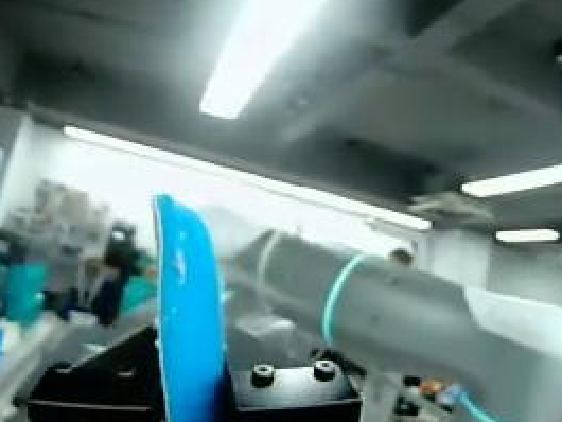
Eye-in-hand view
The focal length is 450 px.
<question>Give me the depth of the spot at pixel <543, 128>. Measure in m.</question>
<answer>Approximately 3.151 m</answer>
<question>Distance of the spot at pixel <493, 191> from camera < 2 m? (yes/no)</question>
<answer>No</answer>
